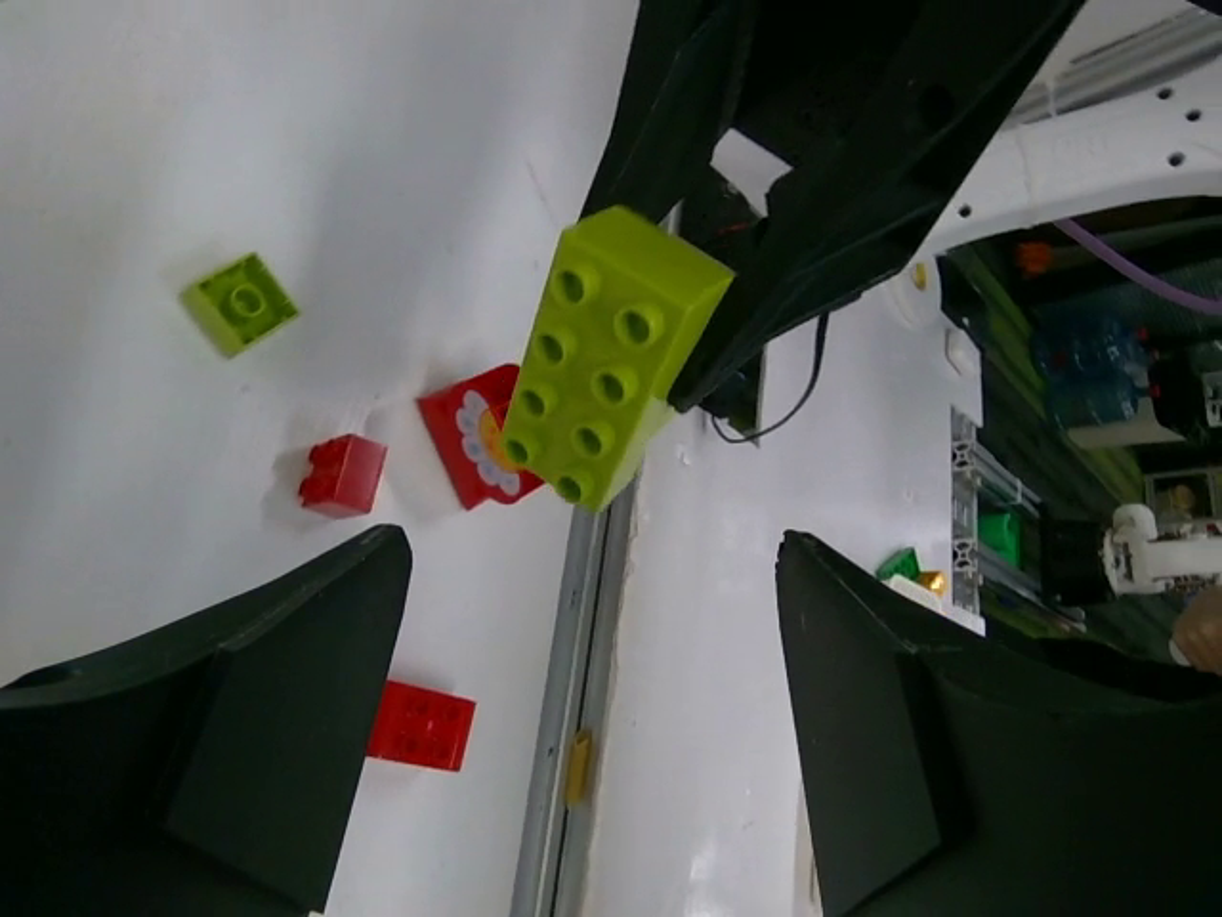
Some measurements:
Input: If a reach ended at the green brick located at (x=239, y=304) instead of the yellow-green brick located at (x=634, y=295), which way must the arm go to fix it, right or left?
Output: right
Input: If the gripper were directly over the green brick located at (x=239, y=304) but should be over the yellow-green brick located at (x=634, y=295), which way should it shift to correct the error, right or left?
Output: right
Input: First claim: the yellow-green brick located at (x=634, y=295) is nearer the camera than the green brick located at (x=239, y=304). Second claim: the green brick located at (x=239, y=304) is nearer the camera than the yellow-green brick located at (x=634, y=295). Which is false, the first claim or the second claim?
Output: the second claim
